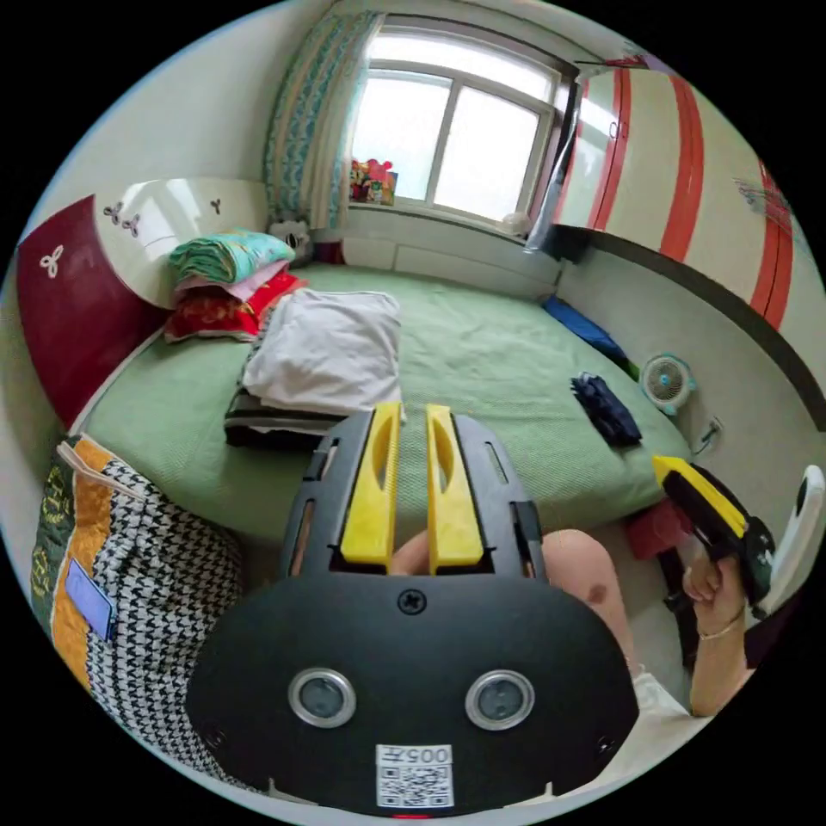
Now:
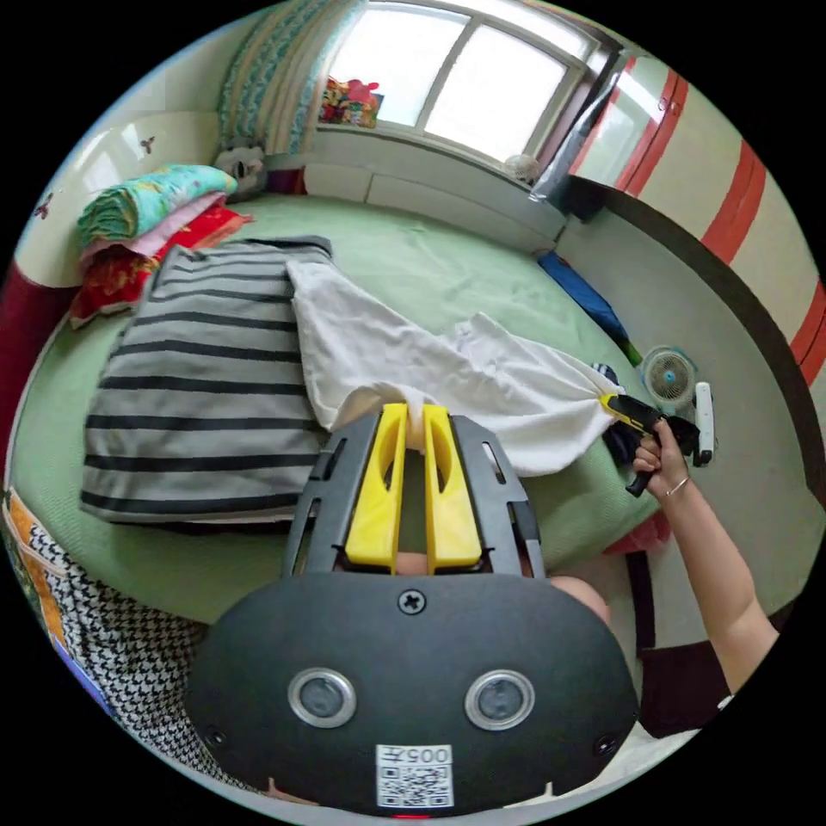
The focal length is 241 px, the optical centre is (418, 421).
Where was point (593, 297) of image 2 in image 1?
[591, 328]
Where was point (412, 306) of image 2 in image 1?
[437, 344]
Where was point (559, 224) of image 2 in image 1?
[556, 270]
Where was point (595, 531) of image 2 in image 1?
[594, 486]
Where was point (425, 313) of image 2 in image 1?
[449, 348]
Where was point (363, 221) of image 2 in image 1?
[396, 287]
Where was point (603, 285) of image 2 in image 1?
[599, 315]
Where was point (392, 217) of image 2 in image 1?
[418, 282]
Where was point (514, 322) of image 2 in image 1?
[515, 351]
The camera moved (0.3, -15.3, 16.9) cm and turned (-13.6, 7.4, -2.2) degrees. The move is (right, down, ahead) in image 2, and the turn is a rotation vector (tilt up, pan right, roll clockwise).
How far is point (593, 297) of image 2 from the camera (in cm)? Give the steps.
Same point in image 1: (591, 328)
Lens distortion: too large to triangulate
Depth by eye ~ 93.8 cm
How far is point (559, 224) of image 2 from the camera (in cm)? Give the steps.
Same point in image 1: (556, 270)
Lens distortion: too large to triangulate
Depth by eye ~ 109.1 cm
